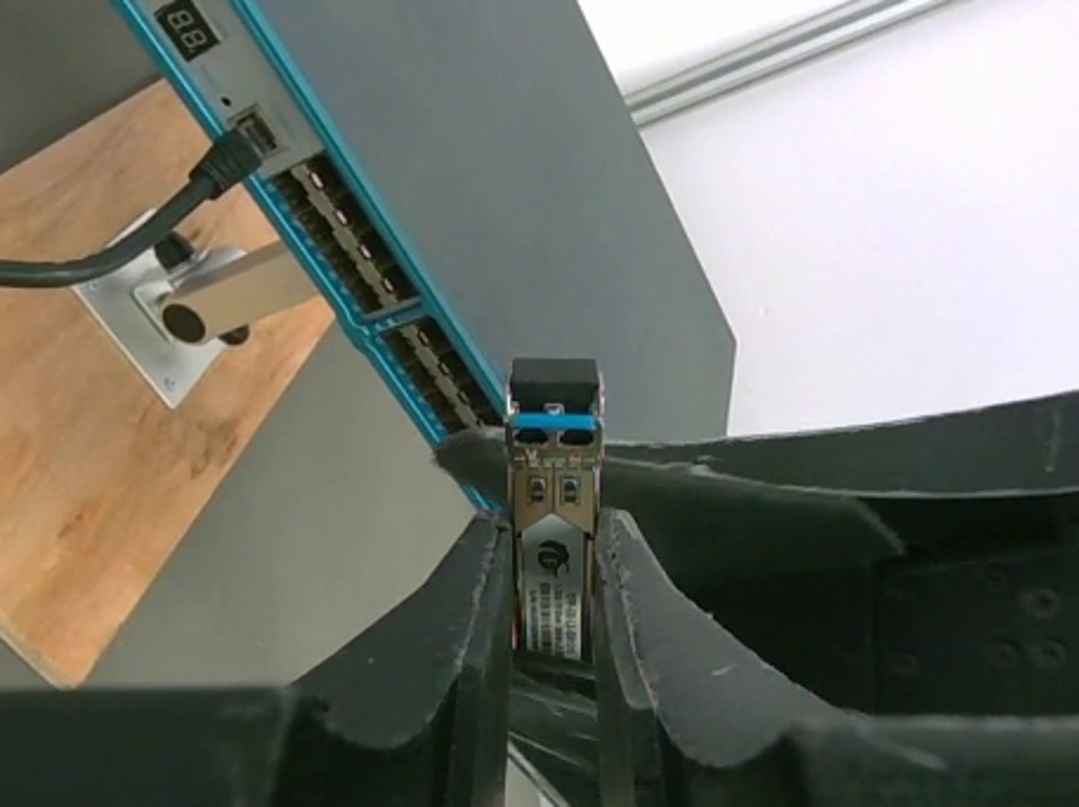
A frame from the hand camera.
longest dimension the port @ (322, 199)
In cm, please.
5.7 cm
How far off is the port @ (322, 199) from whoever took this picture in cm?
30.5 cm
